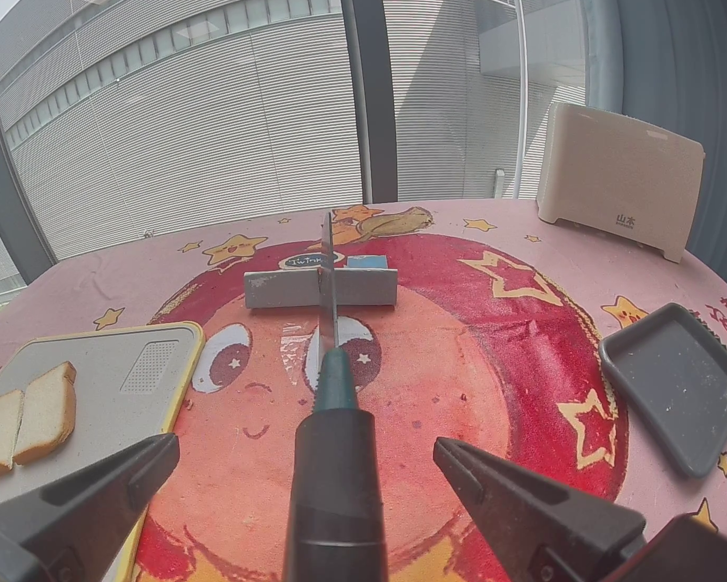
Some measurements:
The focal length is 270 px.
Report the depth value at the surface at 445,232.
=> roughly 12.4 in
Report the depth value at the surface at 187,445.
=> roughly 4.3 in
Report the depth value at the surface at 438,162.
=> roughly 30.0 in
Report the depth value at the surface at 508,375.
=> roughly 5.9 in
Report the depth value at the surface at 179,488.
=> roughly 3.6 in
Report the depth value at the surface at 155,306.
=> roughly 8.4 in
